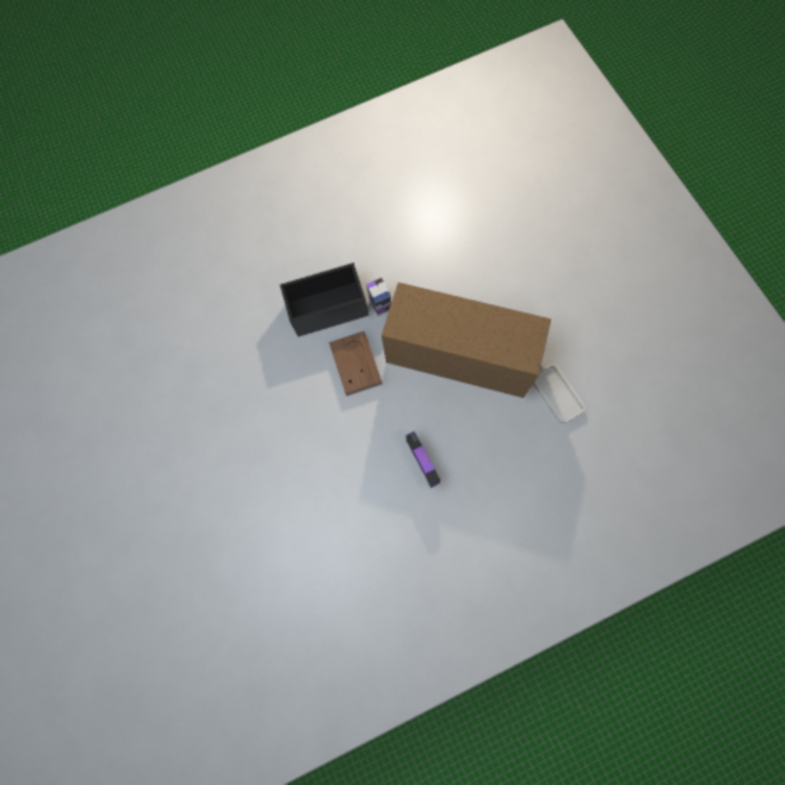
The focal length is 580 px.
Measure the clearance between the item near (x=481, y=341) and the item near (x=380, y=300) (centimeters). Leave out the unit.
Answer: 1.8
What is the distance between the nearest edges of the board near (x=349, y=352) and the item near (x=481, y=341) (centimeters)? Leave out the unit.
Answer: 1.8
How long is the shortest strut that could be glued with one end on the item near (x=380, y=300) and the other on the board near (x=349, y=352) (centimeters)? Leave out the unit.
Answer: 4.2
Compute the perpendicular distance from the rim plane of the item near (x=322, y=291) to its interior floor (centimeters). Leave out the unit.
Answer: 6.5
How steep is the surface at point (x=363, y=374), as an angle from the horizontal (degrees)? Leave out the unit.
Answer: 1
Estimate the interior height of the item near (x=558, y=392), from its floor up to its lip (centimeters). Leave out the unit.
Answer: 0.8
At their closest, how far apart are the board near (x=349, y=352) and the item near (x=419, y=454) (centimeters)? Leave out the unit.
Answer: 11.2
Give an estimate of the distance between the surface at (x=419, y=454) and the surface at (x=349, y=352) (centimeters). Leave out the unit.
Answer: 23.4
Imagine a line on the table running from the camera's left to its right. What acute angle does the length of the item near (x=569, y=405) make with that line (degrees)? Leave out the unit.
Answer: 60
